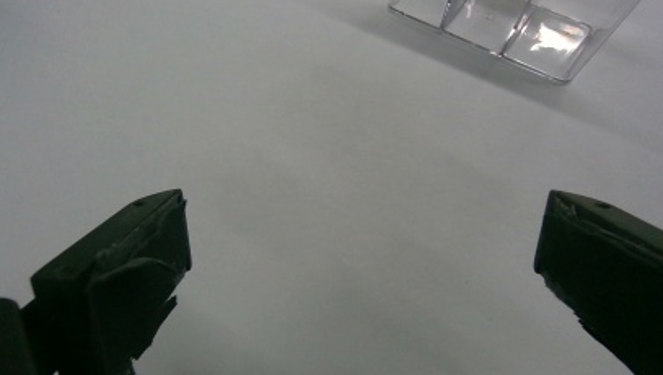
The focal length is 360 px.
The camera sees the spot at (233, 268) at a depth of 17.4 cm.
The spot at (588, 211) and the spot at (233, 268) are 14.7 cm apart.
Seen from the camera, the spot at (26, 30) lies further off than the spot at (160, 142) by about 4.6 cm.
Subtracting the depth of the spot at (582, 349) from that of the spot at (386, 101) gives 5.8 cm.
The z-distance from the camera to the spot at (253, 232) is 18.2 cm.
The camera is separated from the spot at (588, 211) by 7.4 cm.
